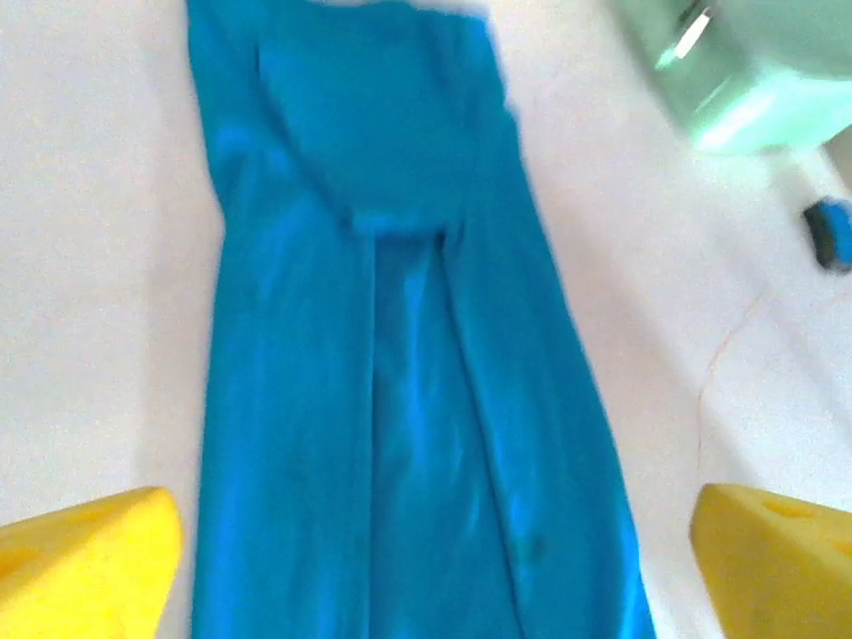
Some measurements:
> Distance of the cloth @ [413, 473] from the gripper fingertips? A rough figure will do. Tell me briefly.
Estimated at 223 millimetres.
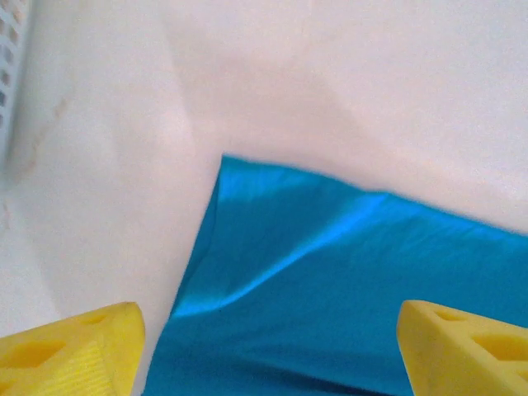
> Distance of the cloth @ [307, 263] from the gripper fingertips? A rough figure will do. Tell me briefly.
Estimated at 90 millimetres.
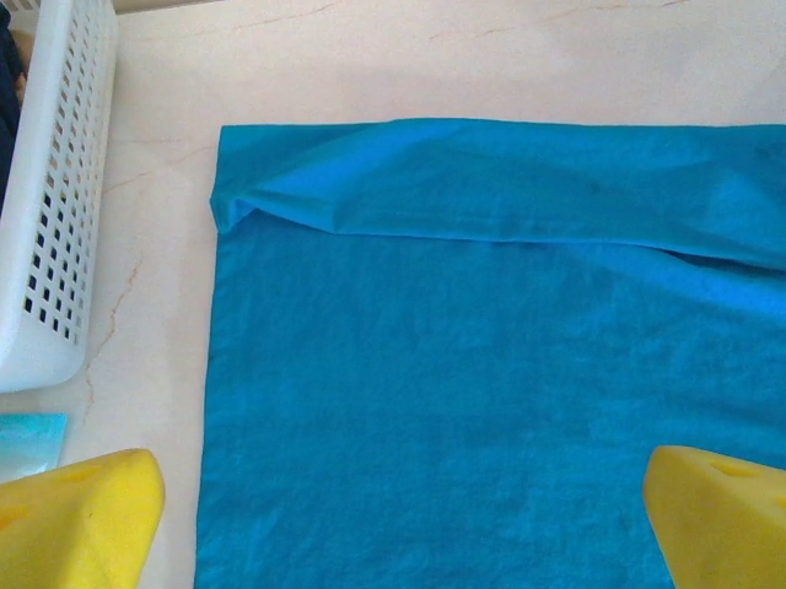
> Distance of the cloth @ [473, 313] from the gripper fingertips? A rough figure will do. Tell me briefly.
Estimated at 188 millimetres.
